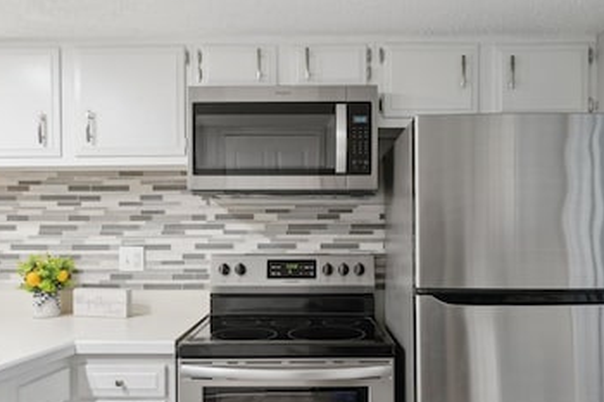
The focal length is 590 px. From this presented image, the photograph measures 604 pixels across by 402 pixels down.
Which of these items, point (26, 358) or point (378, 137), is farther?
point (378, 137)

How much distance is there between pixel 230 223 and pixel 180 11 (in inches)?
37.7

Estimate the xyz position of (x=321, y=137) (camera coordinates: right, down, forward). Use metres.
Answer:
(0.08, -0.25, 2.31)

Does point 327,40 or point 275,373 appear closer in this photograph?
point 275,373

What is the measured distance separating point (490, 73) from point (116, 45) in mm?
1535

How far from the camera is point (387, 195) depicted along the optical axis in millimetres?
2595

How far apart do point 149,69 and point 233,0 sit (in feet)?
1.80

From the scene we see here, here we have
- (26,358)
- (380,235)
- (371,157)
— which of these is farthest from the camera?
(380,235)

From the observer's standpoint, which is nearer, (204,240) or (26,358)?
(26,358)

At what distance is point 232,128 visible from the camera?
232 centimetres

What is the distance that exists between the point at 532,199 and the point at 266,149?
3.28 feet

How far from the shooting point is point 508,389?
1.78 m

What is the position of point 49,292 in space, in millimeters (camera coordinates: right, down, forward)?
(-1109, 404, 2585)

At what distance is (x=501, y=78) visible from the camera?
2406 mm

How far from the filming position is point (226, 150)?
7.59 feet

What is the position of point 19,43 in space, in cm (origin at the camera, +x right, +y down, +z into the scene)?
(-116, -65, 248)

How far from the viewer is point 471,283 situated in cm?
182

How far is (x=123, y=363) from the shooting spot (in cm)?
208

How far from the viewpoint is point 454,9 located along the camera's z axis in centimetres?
215

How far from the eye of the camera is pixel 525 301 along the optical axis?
1.82 metres

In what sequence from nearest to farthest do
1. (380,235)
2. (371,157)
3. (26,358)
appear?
1. (26,358)
2. (371,157)
3. (380,235)

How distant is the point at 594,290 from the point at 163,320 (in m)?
1.69

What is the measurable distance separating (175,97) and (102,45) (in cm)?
37
